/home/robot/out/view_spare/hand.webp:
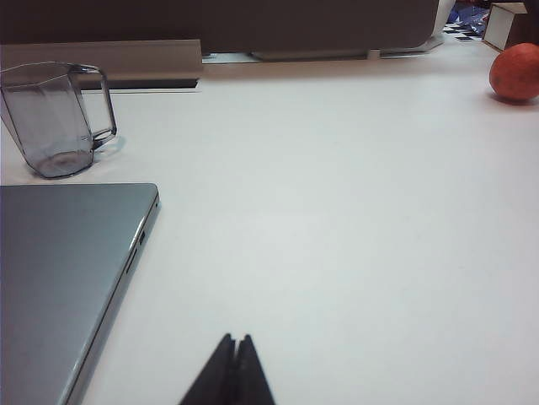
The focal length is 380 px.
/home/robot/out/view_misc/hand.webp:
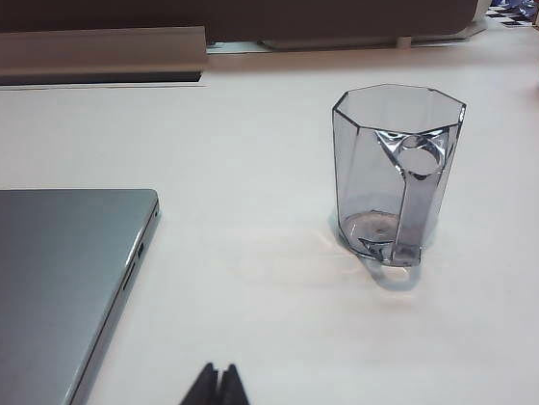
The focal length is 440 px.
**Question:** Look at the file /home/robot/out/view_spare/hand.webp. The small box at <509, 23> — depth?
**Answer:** Roughly 73.0 centimetres.

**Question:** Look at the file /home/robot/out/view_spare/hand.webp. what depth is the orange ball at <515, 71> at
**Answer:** Roughly 51.7 centimetres.

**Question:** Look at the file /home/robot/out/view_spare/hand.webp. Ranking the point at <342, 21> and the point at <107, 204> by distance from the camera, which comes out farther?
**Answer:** The point at <342, 21>.

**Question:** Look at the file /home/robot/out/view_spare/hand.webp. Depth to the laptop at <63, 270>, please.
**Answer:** Roughly 26.9 centimetres.

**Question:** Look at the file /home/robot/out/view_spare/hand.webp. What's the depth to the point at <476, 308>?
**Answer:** Roughly 25.9 centimetres.

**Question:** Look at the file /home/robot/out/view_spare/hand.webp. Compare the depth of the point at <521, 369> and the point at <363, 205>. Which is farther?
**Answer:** The point at <363, 205>.

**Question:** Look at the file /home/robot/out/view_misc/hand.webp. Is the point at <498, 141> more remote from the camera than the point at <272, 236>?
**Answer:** Yes.

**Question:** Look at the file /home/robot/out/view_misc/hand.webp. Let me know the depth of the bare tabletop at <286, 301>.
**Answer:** Roughly 28.2 centimetres.

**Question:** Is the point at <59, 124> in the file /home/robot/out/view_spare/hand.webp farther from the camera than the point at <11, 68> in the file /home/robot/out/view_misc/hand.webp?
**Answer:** No.

